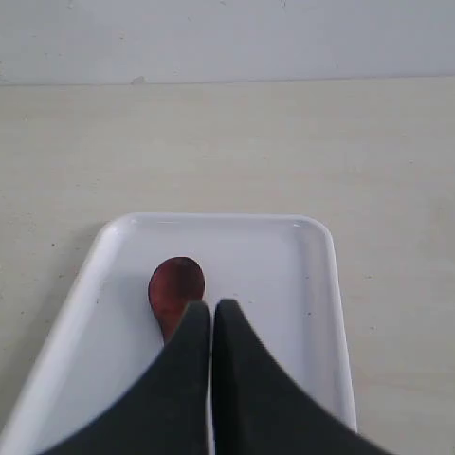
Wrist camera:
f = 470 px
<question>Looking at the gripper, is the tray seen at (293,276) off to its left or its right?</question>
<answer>Right</answer>
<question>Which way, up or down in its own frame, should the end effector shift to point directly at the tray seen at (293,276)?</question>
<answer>Down</answer>
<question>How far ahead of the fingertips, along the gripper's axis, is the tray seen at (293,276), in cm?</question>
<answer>~22.0 centimetres</answer>
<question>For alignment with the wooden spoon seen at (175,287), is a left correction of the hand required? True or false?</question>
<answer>True</answer>
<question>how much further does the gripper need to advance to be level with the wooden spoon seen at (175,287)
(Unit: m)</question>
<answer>~0.195 metres</answer>
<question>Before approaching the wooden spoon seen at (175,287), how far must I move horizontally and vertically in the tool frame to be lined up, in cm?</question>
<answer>Left: 2.7 centimetres / down: 9.9 centimetres</answer>
